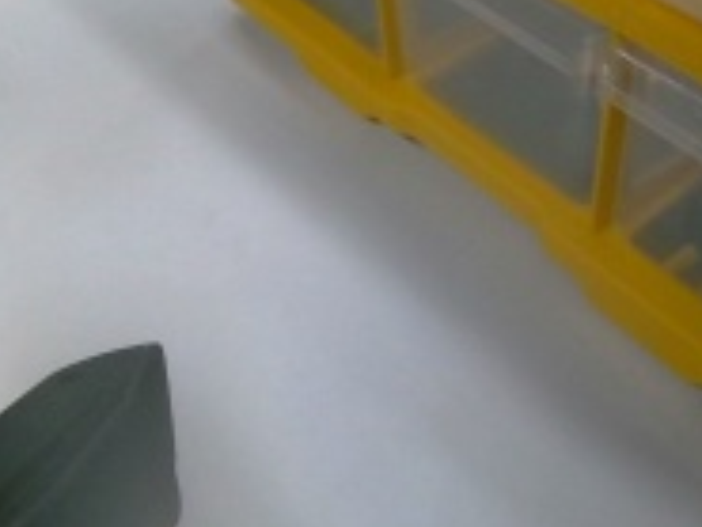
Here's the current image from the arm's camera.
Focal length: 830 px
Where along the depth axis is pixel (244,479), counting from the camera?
27.3 cm
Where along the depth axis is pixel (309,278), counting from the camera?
32.7 cm
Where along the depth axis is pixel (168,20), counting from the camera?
45.9 cm
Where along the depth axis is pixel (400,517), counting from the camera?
25.5 cm
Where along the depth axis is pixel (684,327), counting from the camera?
25.9 cm
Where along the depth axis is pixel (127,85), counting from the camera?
42.5 cm
